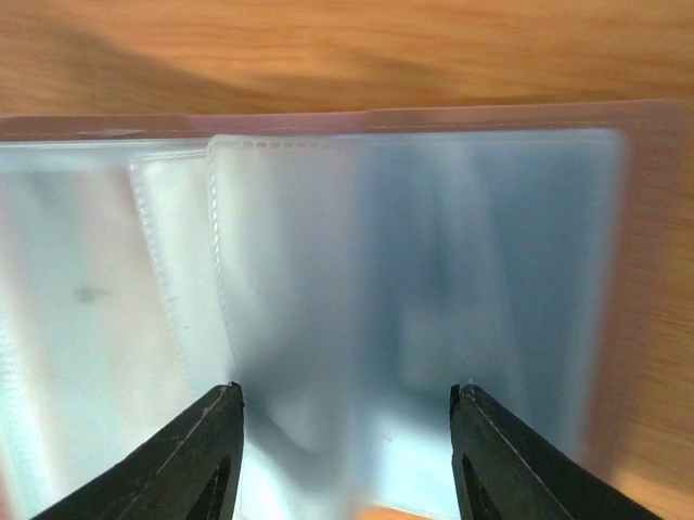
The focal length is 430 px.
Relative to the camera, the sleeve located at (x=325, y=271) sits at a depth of 3.9 in.
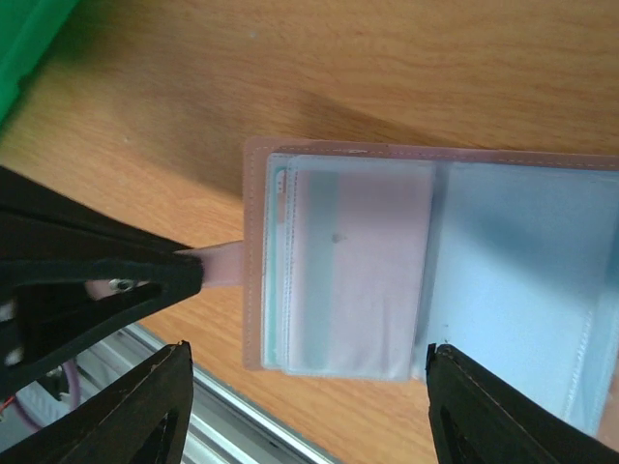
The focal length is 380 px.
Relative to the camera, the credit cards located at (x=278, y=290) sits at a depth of 6.2 in.
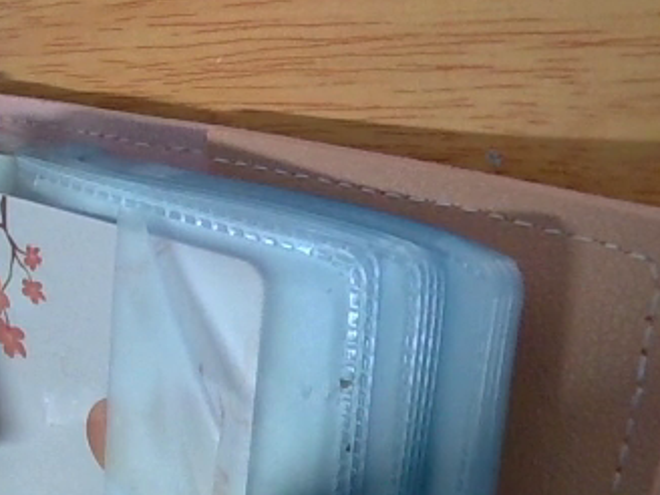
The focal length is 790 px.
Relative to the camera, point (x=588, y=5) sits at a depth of 2.9 in.
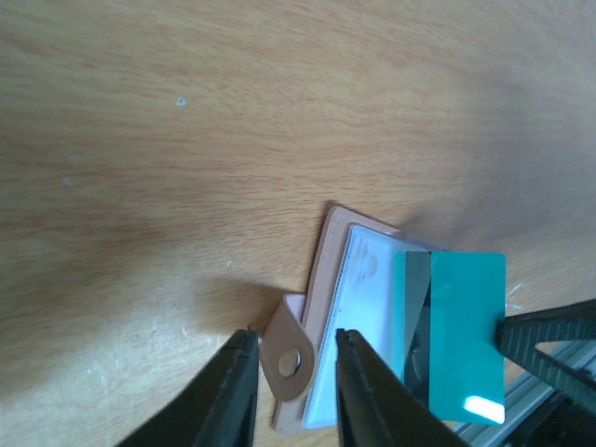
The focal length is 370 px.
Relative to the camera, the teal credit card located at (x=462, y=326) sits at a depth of 7.1 in.
